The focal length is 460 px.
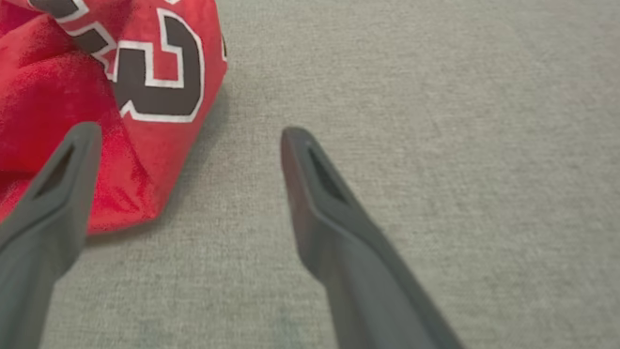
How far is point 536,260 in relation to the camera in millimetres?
177

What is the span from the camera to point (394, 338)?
70 mm

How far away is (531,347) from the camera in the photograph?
15.8 cm

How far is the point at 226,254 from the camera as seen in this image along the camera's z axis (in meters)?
0.171

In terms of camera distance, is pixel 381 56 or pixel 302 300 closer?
pixel 302 300

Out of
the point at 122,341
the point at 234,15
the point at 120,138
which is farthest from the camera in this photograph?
the point at 234,15

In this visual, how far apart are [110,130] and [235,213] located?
2.36 inches

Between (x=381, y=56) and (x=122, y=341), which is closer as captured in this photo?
(x=122, y=341)

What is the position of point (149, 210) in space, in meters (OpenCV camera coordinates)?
(-0.059, 0.014, 0.168)

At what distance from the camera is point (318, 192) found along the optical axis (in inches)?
3.63

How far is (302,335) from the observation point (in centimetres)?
15.5

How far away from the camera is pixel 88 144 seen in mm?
90

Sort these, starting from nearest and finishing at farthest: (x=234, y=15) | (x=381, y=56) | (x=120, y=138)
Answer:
1. (x=120, y=138)
2. (x=381, y=56)
3. (x=234, y=15)

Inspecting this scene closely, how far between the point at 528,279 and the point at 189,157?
13.1 cm

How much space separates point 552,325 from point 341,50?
0.523ft

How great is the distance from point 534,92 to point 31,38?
8.67 inches

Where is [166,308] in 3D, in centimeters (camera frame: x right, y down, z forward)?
(-4.8, 4.6, 15.8)

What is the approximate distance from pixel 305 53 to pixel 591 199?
0.466 feet

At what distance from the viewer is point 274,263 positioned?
0.170 meters

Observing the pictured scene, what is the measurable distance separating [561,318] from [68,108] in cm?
18.0

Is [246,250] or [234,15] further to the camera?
[234,15]

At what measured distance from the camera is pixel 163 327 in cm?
15.4

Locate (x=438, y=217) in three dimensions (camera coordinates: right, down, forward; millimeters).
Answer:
(45, 14, 186)
